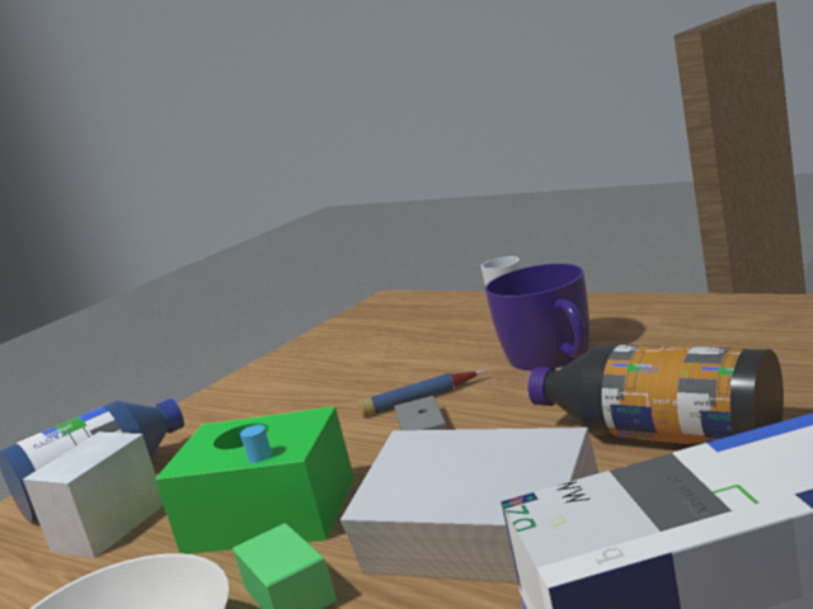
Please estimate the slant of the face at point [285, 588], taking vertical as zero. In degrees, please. 0°
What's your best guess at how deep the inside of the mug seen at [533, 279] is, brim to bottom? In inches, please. 2.8 in
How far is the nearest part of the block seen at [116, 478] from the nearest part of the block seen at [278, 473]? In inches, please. 1.9 in
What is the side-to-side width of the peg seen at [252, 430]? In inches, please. 0.7 in
